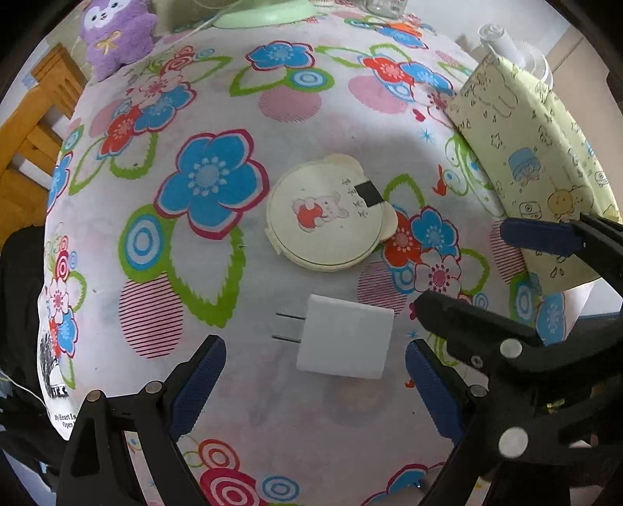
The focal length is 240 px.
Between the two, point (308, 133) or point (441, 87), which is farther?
point (441, 87)

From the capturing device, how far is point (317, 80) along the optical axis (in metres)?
0.174

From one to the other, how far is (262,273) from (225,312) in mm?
33

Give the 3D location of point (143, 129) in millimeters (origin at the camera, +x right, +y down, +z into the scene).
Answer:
(-163, -136, 154)

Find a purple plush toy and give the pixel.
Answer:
(117, 35)

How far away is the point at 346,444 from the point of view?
12.6cm

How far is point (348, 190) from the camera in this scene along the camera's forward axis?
14.5cm

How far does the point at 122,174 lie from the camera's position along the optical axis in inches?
5.71

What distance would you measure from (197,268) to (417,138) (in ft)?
0.658

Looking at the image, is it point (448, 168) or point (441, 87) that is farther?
point (441, 87)

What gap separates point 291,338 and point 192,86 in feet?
0.843

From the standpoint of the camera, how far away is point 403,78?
0.187 m

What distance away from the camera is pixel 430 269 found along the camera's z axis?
149mm

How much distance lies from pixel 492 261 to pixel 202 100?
29.2 cm

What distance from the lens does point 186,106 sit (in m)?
0.161

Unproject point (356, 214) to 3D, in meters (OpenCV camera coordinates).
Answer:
(0.026, -0.035, 0.142)

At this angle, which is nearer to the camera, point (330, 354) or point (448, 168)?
point (330, 354)

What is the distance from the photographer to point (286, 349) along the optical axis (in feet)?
0.441

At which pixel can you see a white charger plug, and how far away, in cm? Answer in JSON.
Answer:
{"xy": [347, 337], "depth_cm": 11.4}

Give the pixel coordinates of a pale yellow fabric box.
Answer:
(526, 136)

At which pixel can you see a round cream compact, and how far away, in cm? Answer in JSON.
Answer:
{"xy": [327, 218], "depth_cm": 14.1}
